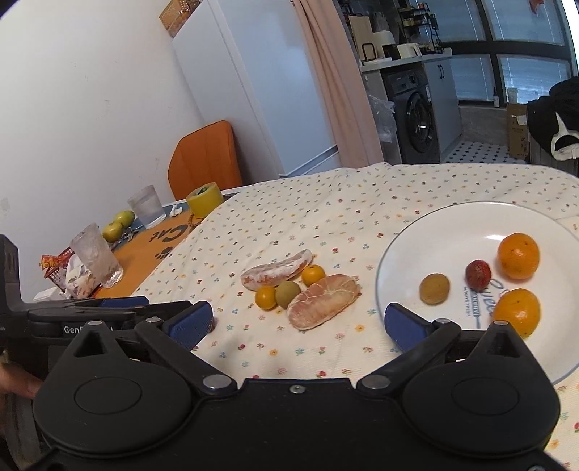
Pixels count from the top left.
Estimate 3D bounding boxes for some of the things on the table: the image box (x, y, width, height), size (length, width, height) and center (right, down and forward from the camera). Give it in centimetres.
1. peeled pomelo segment: [287, 274, 73, 56]; [7.0, 2.8, 1.9]; [3.2, 6.3, 24.4] cm

